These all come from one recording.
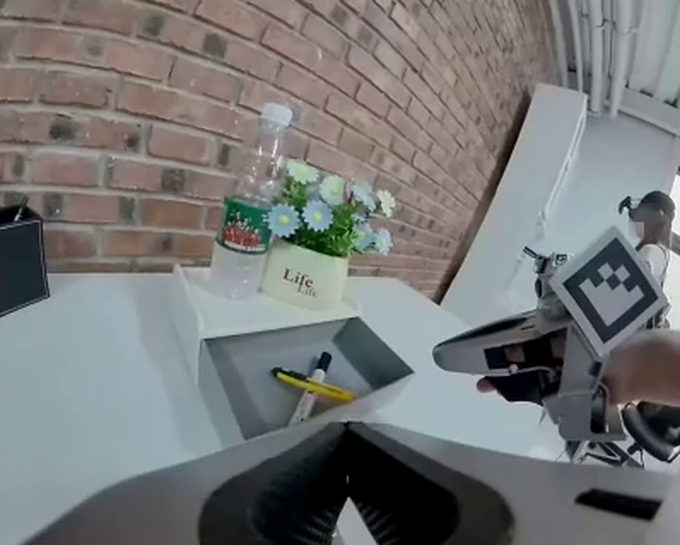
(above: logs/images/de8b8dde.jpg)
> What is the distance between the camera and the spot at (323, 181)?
30.0 cm
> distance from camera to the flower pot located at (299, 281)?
33.1 cm
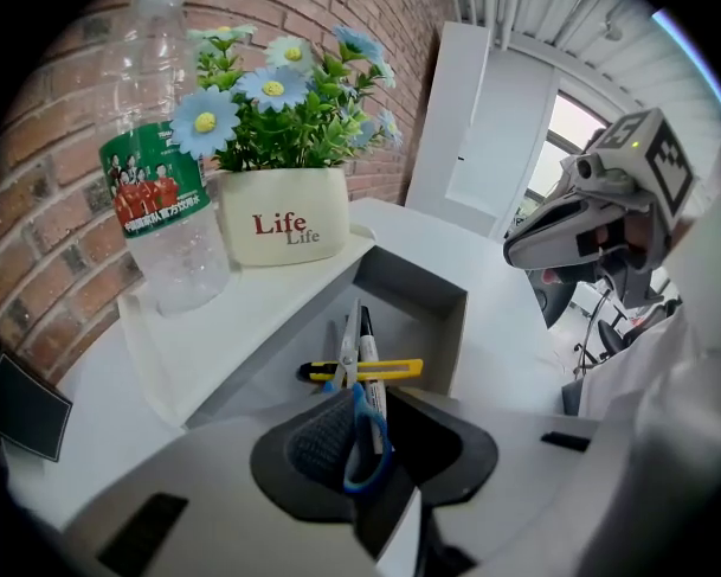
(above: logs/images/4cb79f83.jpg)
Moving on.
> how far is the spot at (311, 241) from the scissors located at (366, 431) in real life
16.1 cm
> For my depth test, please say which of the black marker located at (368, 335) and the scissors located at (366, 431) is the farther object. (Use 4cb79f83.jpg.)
The black marker
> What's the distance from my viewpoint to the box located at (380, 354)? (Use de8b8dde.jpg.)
35.6 cm
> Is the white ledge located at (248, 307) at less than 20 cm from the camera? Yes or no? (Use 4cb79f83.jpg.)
Yes
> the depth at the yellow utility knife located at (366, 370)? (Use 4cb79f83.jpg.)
13.6 cm
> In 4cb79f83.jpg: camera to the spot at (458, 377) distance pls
16.4 cm
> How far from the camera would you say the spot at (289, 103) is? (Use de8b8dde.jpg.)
45.5 cm
